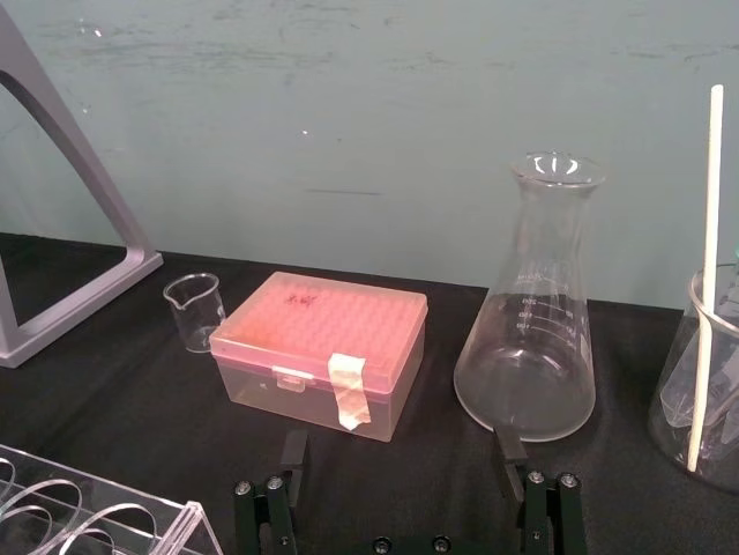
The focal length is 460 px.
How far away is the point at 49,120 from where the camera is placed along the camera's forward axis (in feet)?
1.121

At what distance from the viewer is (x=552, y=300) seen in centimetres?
23.8

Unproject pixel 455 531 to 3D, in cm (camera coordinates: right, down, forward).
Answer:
(4.0, 12.0, 22.0)

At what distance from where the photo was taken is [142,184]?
30.95 inches

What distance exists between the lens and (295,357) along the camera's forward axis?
0.834 feet

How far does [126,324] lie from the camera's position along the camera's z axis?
1.240ft

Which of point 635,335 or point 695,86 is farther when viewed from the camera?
point 695,86

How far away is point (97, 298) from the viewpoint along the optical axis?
1.289 ft

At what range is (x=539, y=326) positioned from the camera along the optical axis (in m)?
0.247

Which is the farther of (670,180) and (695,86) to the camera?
(670,180)

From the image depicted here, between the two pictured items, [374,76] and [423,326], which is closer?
[423,326]

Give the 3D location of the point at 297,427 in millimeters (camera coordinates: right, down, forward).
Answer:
(-47, 87, 278)

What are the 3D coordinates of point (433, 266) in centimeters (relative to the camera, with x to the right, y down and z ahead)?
(9.2, -2.8, 70.3)

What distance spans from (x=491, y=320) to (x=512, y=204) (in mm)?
391

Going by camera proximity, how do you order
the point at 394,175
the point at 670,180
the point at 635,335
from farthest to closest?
the point at 394,175, the point at 670,180, the point at 635,335

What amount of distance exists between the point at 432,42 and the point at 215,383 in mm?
457

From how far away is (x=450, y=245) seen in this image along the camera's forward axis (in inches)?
26.52

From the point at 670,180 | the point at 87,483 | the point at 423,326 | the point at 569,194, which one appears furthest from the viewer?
the point at 670,180

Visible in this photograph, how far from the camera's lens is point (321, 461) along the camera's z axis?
25.7cm

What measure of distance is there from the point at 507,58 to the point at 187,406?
493 millimetres

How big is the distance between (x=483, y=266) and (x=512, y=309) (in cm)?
43.8

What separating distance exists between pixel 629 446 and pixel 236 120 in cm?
63.6

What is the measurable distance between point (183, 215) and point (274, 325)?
0.603 meters
